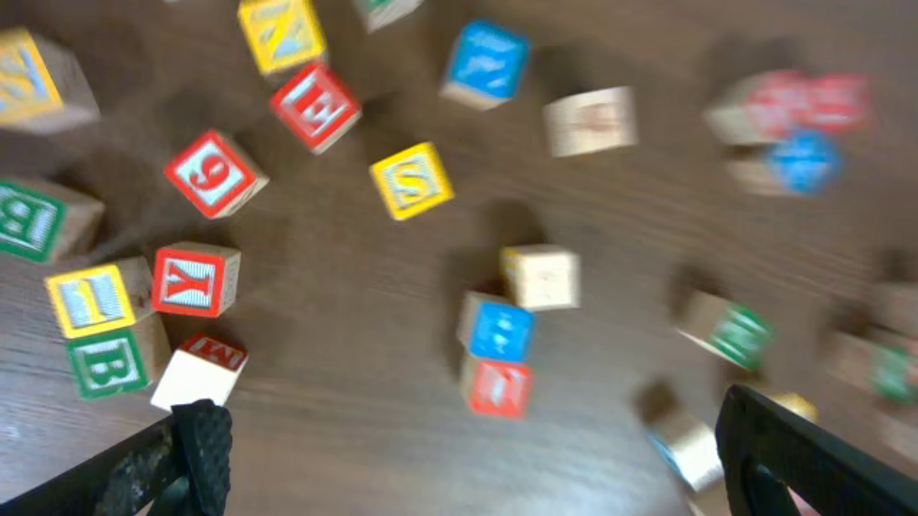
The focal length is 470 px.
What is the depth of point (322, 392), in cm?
27.0
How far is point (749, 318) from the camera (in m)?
0.28
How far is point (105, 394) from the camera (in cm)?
22.0
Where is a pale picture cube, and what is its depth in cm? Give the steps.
Position in the image: (208, 360)
Opposite edges: (169, 363), (229, 393)
Size in the image = sqrt((229 - 169)^2 + (393 - 363)^2) = 67 px
Real size ≈ 3.2 cm
Distance = focal length * real size / size in the image = 470 * 3.2 / 67 = 22.4 cm
